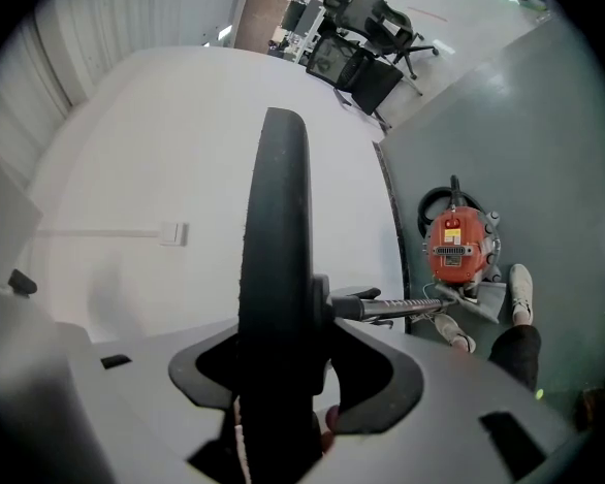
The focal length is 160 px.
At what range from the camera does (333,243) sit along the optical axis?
2.549ft

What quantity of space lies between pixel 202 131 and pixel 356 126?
120.7cm

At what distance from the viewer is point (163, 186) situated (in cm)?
50.2

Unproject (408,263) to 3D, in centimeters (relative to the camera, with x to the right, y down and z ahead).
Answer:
(75.4, 15.1, 98.7)

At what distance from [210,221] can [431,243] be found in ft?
2.902

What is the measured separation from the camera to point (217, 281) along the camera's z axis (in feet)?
1.744

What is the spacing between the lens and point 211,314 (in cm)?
49.6

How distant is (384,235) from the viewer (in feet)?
3.129

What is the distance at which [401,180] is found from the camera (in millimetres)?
1056

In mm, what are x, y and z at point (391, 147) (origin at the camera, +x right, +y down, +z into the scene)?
(760, -807, 1112)

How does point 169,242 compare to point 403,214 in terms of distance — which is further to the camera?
point 403,214

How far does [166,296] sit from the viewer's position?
1.445ft

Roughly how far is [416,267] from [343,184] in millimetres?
749

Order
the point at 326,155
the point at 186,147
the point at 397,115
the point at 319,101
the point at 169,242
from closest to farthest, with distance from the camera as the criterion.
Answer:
the point at 169,242, the point at 186,147, the point at 326,155, the point at 319,101, the point at 397,115

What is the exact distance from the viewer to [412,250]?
0.966 meters

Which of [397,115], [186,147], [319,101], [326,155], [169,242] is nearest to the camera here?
[169,242]

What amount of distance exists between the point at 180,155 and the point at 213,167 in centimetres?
18.1

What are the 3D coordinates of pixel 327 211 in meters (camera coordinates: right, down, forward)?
(0.133, -0.163, 0.804)

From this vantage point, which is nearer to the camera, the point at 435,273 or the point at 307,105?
the point at 435,273

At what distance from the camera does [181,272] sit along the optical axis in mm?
482

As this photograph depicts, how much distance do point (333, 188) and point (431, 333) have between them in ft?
3.684

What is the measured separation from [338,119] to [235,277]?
4.455 ft

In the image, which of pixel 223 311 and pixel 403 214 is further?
pixel 403 214
